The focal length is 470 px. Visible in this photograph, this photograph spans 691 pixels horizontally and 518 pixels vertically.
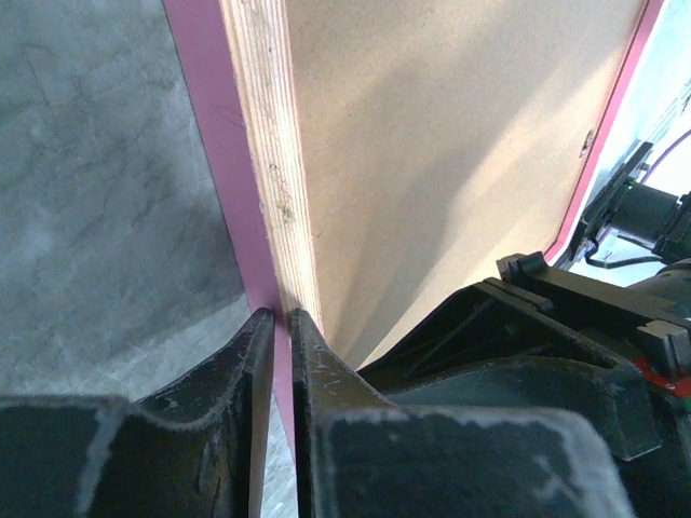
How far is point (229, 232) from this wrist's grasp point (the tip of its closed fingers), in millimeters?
32

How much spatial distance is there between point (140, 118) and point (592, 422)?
131 mm

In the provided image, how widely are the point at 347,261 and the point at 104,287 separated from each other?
0.101 meters

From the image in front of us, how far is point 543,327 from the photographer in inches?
5.93

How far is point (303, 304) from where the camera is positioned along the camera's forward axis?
6.13 inches

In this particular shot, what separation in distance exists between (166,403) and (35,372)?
0.058 m

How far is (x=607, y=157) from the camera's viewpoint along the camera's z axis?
0.511 meters

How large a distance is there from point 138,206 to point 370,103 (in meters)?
0.085

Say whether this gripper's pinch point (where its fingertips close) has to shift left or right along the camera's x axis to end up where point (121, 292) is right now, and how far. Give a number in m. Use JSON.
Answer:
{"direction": "left", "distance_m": 0.038}

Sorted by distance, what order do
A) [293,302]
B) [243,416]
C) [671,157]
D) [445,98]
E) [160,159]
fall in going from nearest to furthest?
1. [243,416]
2. [160,159]
3. [293,302]
4. [445,98]
5. [671,157]

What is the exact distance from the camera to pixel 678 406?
116 millimetres

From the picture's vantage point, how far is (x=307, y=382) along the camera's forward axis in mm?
86

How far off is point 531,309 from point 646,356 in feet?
0.129

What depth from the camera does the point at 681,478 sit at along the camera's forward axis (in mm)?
122

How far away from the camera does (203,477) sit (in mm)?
51

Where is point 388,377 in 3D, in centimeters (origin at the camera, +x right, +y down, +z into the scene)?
(1.6, 4.7, 18.6)

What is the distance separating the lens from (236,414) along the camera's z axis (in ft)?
0.233

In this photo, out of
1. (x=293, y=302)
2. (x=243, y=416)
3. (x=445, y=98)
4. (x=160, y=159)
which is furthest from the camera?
(x=445, y=98)

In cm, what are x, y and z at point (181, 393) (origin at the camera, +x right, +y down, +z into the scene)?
(-2.8, 2.3, 7.8)

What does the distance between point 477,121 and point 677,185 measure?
82.4 centimetres

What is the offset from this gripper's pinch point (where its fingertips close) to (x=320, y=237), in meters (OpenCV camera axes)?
(0.011, -0.026, 0.021)

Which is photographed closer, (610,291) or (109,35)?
(109,35)

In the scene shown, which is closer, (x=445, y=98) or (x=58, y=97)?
(x=58, y=97)

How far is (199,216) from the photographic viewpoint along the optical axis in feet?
0.408

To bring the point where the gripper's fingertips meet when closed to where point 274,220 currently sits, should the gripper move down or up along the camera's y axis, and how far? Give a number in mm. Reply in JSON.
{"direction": "up", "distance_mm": 29}

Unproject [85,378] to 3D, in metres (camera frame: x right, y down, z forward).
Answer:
(-0.070, 0.032, 0.119)

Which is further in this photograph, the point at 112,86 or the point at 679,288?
the point at 679,288
